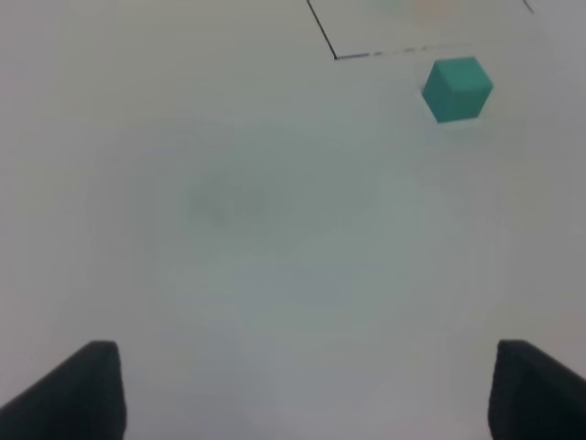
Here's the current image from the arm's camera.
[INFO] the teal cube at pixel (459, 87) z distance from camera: 47.6 cm
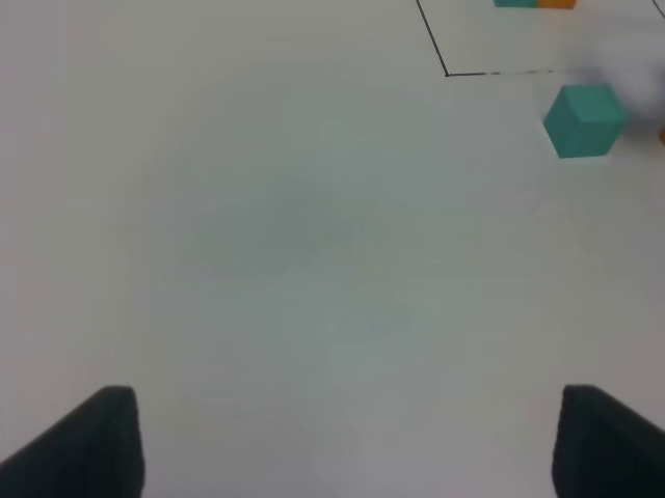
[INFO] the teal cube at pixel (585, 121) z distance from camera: 46.8 cm
